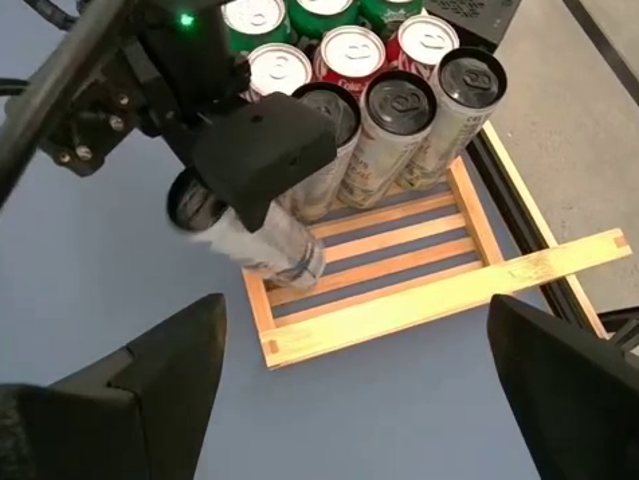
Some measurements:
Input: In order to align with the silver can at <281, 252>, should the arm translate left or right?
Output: Looks like left.
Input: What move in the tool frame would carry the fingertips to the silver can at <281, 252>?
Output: Move the gripper 1.6 inches left, 2.8 inches down and 8.6 inches forward.
